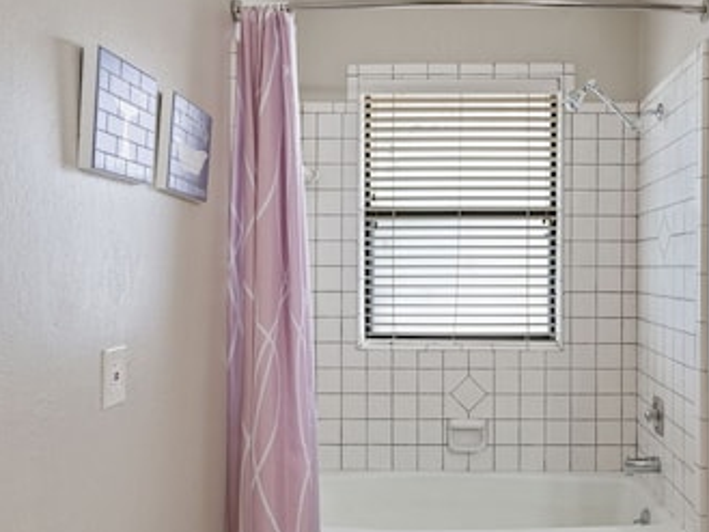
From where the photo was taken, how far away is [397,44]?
3.54m

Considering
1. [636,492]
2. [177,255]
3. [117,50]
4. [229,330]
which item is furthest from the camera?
[636,492]

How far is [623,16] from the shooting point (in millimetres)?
3403

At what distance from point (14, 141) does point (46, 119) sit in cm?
12

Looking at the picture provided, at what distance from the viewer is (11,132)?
1.40 metres

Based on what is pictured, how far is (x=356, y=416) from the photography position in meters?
3.56

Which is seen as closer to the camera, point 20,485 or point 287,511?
point 20,485

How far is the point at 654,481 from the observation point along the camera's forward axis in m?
3.04

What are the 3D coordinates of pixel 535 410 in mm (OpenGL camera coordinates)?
(774, -616, -3456)

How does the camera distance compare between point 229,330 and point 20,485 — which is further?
point 229,330

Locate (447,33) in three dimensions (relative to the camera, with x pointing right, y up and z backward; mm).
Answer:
(401, 993, -3509)

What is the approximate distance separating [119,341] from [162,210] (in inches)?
14.8

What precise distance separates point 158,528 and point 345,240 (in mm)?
1757

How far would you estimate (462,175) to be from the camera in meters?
3.55

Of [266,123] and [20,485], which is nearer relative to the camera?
[20,485]

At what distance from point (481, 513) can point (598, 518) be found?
1.58 ft

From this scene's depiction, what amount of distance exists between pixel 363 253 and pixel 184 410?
59.8 inches

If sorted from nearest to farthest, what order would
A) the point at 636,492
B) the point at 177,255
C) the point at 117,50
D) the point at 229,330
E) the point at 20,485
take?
the point at 20,485, the point at 117,50, the point at 177,255, the point at 229,330, the point at 636,492

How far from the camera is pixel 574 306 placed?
3433 millimetres

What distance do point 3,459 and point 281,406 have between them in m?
1.14

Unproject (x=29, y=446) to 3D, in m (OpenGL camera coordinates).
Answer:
(-0.53, -0.30, -1.46)

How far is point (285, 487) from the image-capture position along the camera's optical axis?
97.1 inches

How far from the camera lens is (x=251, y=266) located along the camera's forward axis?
2.47 meters
